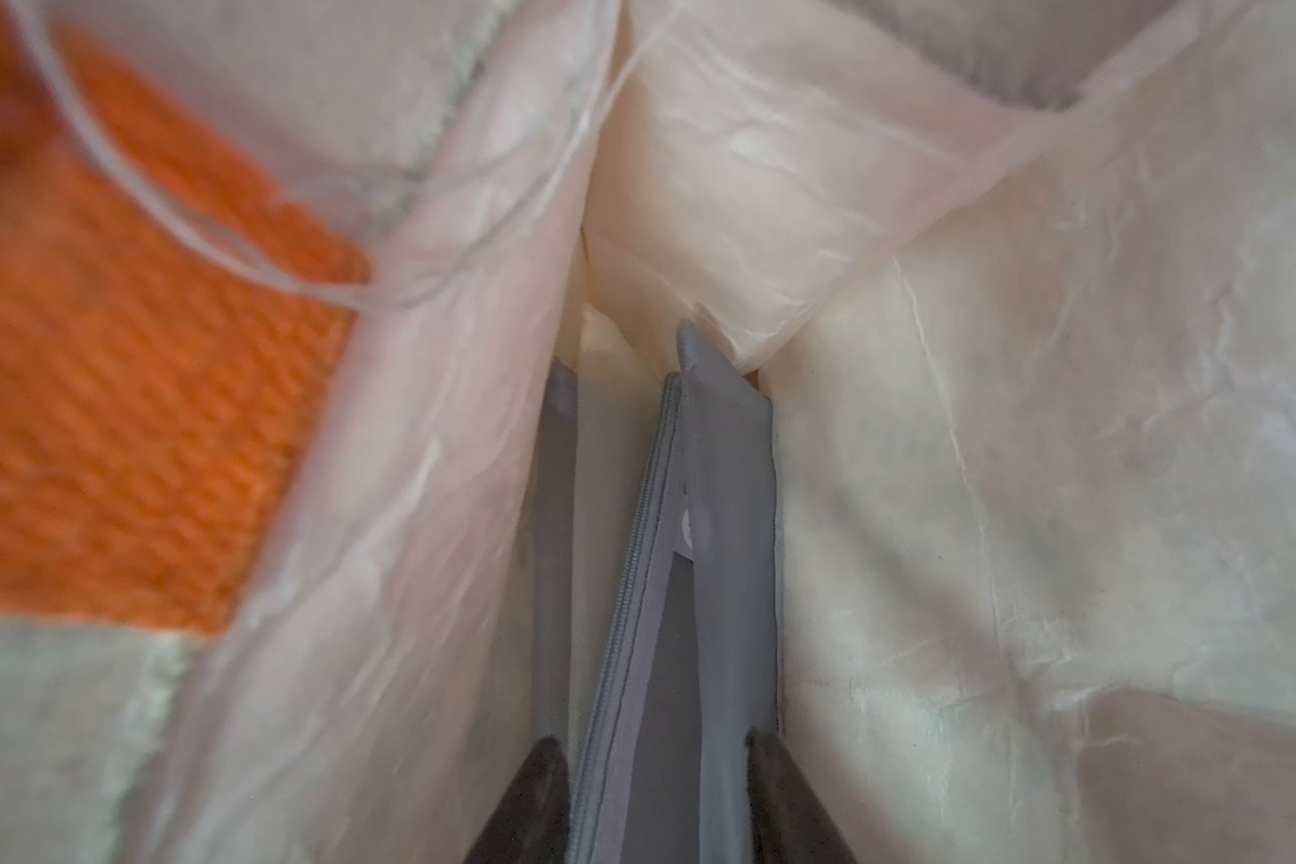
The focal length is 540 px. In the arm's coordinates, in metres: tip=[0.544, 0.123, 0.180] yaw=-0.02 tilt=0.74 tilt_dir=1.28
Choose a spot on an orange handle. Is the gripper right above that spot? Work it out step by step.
Orange handle: at (105, 370)
Spot straight below the gripper: (617, 728)
Offset right in the image ≈ -0.058 m
Offset up in the image ≈ 0.043 m
Image right, in the arm's axes = (cos(yaw), sin(yaw)) = (cos(-0.02), sin(-0.02)) = (1.000, -0.020)
Image up, in the arm's axes = (-sin(yaw), cos(yaw)) = (0.020, 1.000)
Move = offset right · image right + offset up · image up = -0.058 · (1.000, -0.020) + 0.043 · (0.020, 1.000) = (-0.057, 0.044) m
New position = tip + move = (0.544, 0.123) + (-0.057, 0.044) = (0.487, 0.167) m
Length of the move = √((-0.057)² + 0.044²) = 0.072 m
Lined up (within 0.02 m)? 0.072 ≥ 0.02, so no
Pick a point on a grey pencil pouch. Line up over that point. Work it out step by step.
Grey pencil pouch: at (716, 510)
Spot straight below the gripper: (617, 728)
Offset right in the image ≈ 0.043 m
Offset up in the image ≈ 0.061 m
Image right, in the arm's axes = (cos(yaw), sin(yaw)) = (cos(-0.02), sin(-0.02)) = (1.000, -0.020)
Image up, in the arm's axes = (-sin(yaw), cos(yaw)) = (0.020, 1.000)
Move = offset right · image right + offset up · image up = 0.043 · (1.000, -0.020) + 0.061 · (0.020, 1.000) = (0.044, 0.060) m
New position = tip + move = (0.544, 0.123) + (0.044, 0.060) = (0.588, 0.183) m
Length of the move = √(0.044² + 0.060²) = 0.074 m
Lined up before moving (within 0.02 m)? 0.074 ≥ 0.02, so no
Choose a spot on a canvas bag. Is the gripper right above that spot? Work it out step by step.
Canvas bag: at (1055, 400)
Spot straight below the gripper: (617, 728)
Offset right in the image ≈ 0.116 m
Offset up in the image ≈ 0.081 m
Image right, in the arm's axes = (cos(yaw), sin(yaw)) = (cos(-0.02), sin(-0.02)) = (1.000, -0.020)
Image up, in the arm's axes = (-sin(yaw), cos(yaw)) = (0.020, 1.000)
Move = offset right · image right + offset up · image up = 0.116 · (1.000, -0.020) + 0.081 · (0.020, 1.000) = (0.118, 0.079) m
New position = tip + move = (0.544, 0.123) + (0.118, 0.079) = (0.662, 0.202) m
Length of the move = √(0.118² + 0.079²) = 0.142 m
Lined up (within 0.02 m)? 0.142 ≥ 0.02, so no
